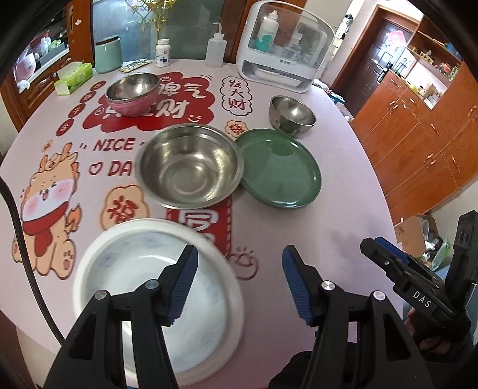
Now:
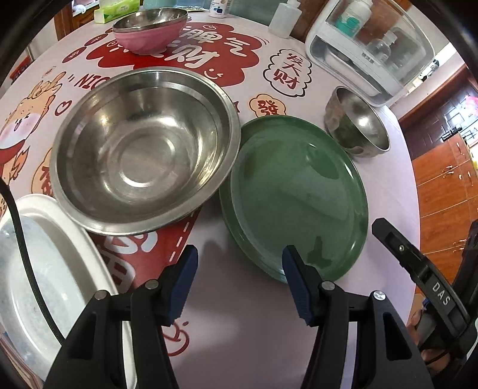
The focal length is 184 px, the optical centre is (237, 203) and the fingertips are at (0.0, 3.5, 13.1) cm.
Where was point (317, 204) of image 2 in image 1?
[285, 171]
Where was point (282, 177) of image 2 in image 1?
[261, 164]
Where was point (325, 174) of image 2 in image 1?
[283, 153]
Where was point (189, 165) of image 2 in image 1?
[216, 174]
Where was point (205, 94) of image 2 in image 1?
[209, 134]
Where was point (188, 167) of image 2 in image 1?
[216, 175]
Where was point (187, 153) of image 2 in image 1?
[212, 169]
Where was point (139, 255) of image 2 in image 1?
[212, 226]
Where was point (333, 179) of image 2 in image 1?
[289, 155]
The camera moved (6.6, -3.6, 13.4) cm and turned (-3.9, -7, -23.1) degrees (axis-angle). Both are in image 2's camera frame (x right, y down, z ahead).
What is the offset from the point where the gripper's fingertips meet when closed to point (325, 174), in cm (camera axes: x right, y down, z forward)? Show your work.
In image 1: (283, 153)
Lens distortion: small
Without the rotation = (283, 153) rotated by (3.9, 7, 23.1) degrees = (328, 165)
Parallax in y = 165 - 174 = -9 px, too small to triangulate
Estimated depth ≈ 18.6 cm
Right of the camera ≈ 9.8 cm
Down from the camera ≈ -3.2 cm
Offset = (right, down, depth) - fingertips = (9.8, -3.2, 18.6) - (0.0, 3.5, 13.1) = (9.8, -6.7, 5.5) cm
Between the fingers? no
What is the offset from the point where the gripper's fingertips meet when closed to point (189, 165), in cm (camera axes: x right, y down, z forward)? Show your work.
In image 1: (216, 174)
Lens distortion: small
Without the rotation = (216, 174) rotated by (3.9, 7, 23.1) degrees = (254, 160)
Parallax in x = 254 - 189 = 65 px
Pixels from centre = 254 - 237 = 17 px
Depth = (focal length · move right - pixels from centre · move ahead) / parallax = (184 · 6.6 - 17 · 13.4) / 65 = (1214.4 - 227.8) / 65 = 986.6 / 65 = 15.2 cm
Right of the camera ≈ -4.1 cm
Down from the camera ≈ -3.2 cm
Offset = (right, down, depth) - fingertips = (-4.1, -3.2, 15.2) - (0.0, 3.5, 13.1) = (-4.1, -6.7, 2.1) cm
Between the fingers? no
